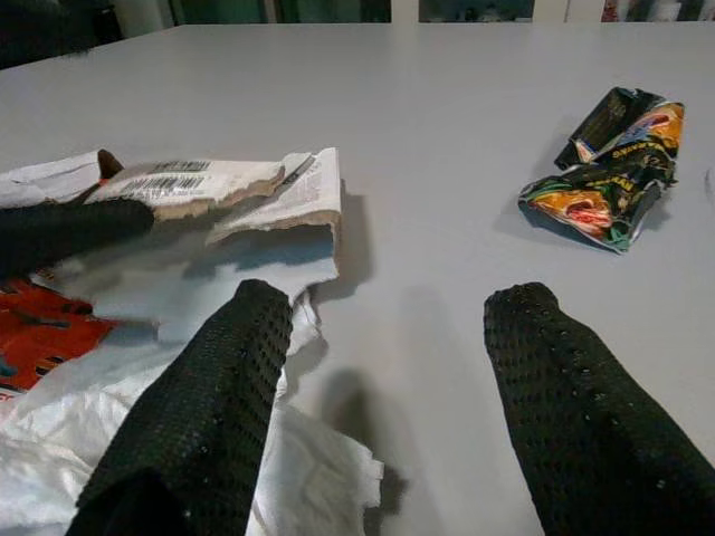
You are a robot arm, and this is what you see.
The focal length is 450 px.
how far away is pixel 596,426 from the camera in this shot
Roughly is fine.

~6 cm

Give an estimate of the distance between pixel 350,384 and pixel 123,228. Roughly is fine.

~8 cm

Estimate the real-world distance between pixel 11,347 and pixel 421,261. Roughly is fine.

~14 cm

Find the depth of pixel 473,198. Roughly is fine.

~21 cm

